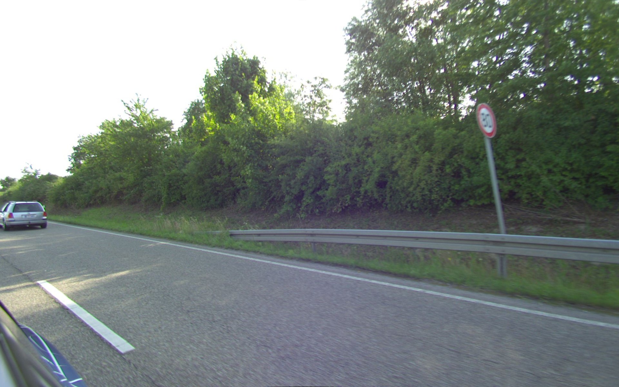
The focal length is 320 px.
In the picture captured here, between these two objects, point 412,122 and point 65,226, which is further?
point 65,226

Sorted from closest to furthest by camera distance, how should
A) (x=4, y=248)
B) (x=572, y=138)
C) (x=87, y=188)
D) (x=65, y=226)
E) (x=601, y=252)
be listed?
(x=601, y=252)
(x=572, y=138)
(x=4, y=248)
(x=65, y=226)
(x=87, y=188)

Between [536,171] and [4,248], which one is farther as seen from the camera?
[4,248]

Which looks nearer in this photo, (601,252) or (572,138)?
(601,252)

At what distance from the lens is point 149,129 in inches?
954

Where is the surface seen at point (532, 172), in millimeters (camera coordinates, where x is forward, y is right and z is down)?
(8228, 5819, -492)

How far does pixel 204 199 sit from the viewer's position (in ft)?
59.4

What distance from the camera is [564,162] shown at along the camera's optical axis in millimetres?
7973

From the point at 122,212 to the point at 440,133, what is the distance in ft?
77.4

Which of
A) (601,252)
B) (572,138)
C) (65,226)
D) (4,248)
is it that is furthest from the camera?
(65,226)

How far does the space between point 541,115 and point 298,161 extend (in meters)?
7.97

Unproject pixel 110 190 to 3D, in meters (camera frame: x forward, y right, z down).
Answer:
(29.89, -18.09, -0.16)

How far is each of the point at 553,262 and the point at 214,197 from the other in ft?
50.4

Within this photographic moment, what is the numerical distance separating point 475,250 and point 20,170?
273 ft

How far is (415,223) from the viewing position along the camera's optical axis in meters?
9.67

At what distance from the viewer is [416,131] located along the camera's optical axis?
9.93 m

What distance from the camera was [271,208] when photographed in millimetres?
14639

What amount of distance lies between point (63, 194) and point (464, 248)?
41.0m

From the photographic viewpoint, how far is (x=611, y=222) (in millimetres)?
7226

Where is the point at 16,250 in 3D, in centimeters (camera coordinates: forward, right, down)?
(965, -865, 169)

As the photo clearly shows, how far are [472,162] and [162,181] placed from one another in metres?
17.9

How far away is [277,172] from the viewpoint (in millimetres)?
13643

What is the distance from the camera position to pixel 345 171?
40.1 ft
